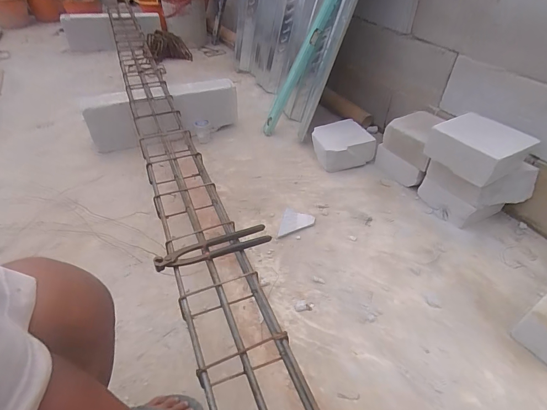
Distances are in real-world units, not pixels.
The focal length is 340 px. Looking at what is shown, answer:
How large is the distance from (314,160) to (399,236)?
1.745 feet

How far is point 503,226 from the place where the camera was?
3.764 feet

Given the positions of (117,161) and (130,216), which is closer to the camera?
(130,216)

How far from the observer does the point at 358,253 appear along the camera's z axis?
106.2 cm

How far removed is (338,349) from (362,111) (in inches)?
47.27

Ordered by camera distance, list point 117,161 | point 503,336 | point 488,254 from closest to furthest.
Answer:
point 503,336, point 488,254, point 117,161

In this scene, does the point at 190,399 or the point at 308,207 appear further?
the point at 308,207

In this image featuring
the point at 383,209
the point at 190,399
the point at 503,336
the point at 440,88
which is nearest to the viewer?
the point at 190,399

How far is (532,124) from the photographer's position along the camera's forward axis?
3.414ft

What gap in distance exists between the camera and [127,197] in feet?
4.240

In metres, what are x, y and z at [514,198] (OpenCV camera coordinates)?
(0.779, -0.021, 1.068)

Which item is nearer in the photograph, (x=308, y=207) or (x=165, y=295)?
(x=165, y=295)

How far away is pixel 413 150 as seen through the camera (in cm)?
123.6

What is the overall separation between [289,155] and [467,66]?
2.512ft

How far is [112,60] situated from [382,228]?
7.261ft

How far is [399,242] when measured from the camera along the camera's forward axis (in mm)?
1097

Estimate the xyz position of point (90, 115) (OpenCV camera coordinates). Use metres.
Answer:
(-0.815, -0.399, 1.512)

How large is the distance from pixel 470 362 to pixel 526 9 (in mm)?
1057

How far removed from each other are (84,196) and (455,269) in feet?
4.292

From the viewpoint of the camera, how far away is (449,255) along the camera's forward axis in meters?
1.048

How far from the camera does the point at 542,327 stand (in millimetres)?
735

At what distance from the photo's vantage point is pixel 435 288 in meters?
0.956

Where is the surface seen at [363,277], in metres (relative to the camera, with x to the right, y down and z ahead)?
(0.267, 0.215, 0.990)
